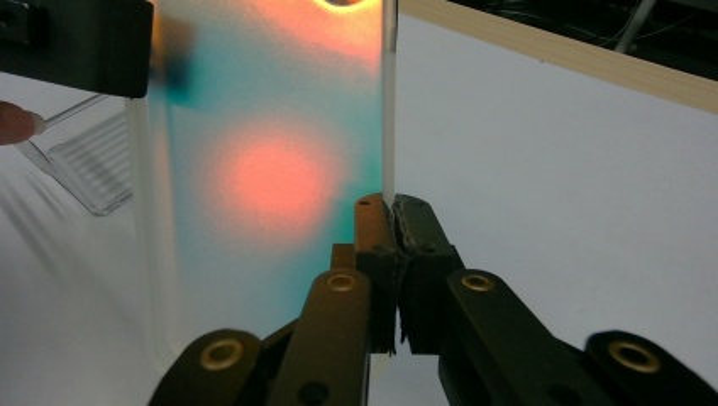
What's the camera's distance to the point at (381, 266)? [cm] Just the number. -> 7.8
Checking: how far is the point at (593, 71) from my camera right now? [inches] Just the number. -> 13.9
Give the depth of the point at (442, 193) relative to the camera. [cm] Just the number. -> 24.5
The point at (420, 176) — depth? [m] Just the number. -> 0.255
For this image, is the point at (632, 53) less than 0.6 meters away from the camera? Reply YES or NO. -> NO
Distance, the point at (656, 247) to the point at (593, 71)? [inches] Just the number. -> 8.4
